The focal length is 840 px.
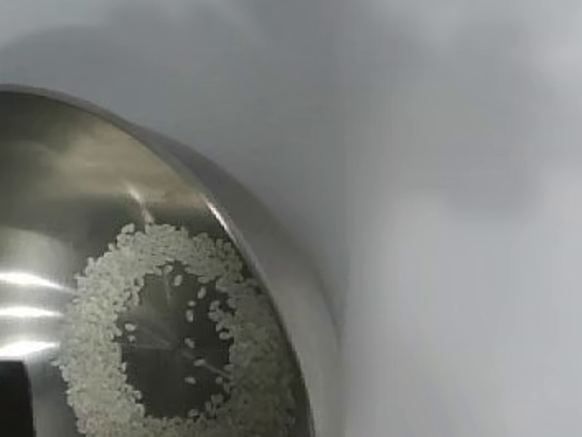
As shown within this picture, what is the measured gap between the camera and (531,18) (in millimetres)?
264

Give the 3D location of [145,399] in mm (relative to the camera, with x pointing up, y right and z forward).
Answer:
(-68, -54, 319)

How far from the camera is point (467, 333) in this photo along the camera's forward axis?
0.276 metres

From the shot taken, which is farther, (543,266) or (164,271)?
(164,271)

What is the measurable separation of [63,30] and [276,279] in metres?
0.173

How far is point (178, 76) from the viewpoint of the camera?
31.6 centimetres

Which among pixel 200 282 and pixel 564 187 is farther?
pixel 200 282

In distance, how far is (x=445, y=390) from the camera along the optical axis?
279 millimetres

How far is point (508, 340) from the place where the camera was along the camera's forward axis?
270mm

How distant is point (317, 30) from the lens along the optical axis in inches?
11.53

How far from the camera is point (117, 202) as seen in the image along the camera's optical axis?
31.9 centimetres

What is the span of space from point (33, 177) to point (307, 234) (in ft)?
0.328

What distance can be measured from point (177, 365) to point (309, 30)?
0.430ft

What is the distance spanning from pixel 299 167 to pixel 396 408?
8.9 centimetres

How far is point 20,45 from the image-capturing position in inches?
13.60

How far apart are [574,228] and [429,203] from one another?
0.046 meters

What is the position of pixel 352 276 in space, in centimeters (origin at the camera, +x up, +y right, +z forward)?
(-2.0, 2.1, 29.0)

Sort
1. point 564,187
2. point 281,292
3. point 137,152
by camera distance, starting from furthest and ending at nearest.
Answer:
1. point 137,152
2. point 564,187
3. point 281,292

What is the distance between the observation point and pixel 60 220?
1.048 ft

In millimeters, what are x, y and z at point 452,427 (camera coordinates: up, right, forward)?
(-69, 53, 279)

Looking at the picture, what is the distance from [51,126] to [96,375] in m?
0.102

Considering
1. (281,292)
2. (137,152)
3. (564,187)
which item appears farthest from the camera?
(137,152)

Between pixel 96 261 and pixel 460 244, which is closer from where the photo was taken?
pixel 460 244
